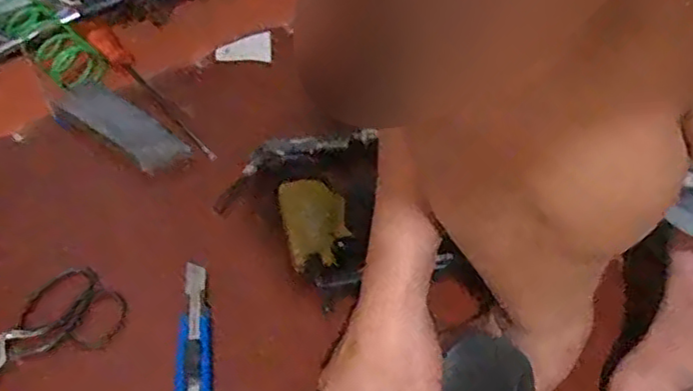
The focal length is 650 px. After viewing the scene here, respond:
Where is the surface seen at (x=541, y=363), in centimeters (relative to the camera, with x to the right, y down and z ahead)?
(13.9, 12.0, 45.5)

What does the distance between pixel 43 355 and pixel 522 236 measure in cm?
40.3

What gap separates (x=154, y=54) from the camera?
0.751 metres

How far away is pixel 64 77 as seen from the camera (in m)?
0.702

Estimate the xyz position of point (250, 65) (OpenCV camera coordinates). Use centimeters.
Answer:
(-11.0, -14.8, 75.4)

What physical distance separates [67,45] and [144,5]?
0.115 meters

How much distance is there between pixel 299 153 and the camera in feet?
2.102

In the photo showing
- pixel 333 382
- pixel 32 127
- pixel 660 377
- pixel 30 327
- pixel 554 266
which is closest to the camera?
pixel 554 266

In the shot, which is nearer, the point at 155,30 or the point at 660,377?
the point at 660,377

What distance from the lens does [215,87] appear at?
0.732 metres

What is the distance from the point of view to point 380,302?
16.20 inches

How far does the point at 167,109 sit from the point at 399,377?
0.429 meters

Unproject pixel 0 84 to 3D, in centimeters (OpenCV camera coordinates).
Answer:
(-36.8, -11.7, 69.9)

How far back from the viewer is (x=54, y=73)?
2.295 feet

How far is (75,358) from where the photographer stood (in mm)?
521

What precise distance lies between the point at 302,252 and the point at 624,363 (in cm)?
28.0

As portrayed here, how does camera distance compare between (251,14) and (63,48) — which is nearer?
(63,48)

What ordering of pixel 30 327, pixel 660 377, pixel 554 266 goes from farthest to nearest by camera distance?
pixel 30 327, pixel 660 377, pixel 554 266

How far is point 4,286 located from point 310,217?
275 millimetres

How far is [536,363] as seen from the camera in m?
0.454

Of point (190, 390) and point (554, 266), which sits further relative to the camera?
point (190, 390)

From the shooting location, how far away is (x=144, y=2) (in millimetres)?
786
